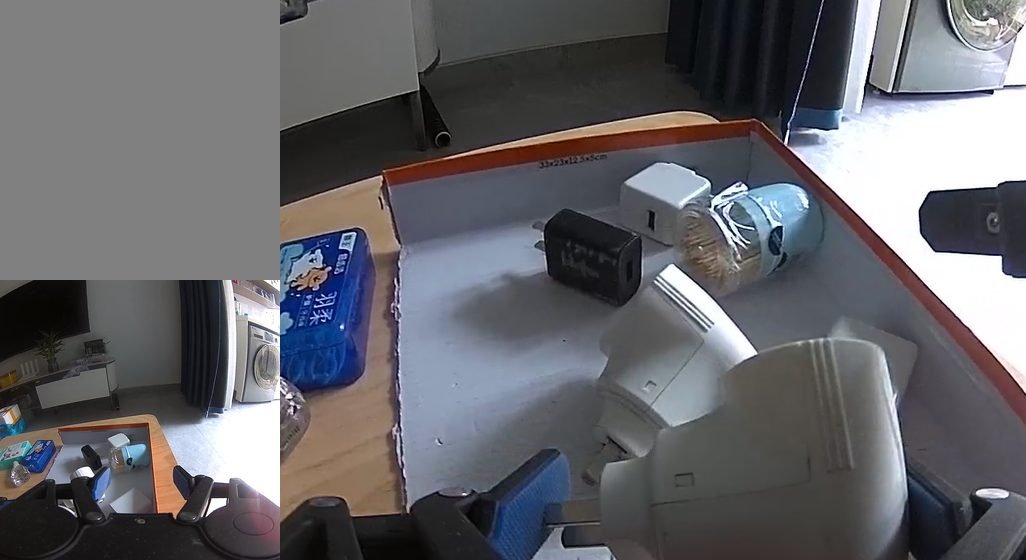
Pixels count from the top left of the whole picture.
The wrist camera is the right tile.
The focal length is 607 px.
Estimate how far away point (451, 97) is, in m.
1.35
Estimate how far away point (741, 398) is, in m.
0.11
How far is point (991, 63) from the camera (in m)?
1.73
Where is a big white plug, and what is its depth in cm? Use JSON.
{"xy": [777, 483], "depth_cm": 10.3}
